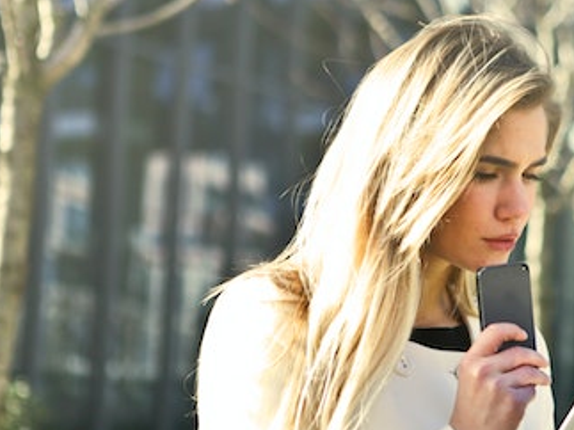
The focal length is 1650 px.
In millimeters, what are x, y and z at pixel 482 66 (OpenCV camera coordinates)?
(318, -242, 2668)

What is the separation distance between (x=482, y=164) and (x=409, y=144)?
129mm

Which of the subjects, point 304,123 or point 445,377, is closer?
point 445,377

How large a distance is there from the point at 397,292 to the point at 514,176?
270mm

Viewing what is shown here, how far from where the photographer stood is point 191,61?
13.9 m

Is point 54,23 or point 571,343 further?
point 571,343

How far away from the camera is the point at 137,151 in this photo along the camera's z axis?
1329 cm

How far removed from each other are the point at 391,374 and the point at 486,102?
1.55ft

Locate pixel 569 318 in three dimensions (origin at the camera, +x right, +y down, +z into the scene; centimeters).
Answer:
(360, 133, 2083)

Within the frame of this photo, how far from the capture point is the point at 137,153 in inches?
523

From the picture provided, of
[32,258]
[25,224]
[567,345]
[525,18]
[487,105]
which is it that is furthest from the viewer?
[567,345]

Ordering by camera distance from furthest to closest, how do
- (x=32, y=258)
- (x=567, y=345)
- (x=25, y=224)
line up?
(x=567, y=345) → (x=32, y=258) → (x=25, y=224)

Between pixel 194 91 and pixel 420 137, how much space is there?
11.3 meters

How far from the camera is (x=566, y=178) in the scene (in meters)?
10.1

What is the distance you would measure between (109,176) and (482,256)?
1042 cm

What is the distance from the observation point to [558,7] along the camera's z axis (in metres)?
9.93

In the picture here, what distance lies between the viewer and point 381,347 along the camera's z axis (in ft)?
8.60

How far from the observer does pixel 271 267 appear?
8.99ft

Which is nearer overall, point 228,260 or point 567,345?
point 228,260

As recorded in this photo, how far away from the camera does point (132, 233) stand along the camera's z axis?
43.3 feet

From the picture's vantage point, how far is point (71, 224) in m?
12.6

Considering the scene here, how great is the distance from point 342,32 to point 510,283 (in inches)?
484

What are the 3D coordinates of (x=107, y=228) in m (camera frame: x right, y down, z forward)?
(-1.39, 0.10, 12.91)
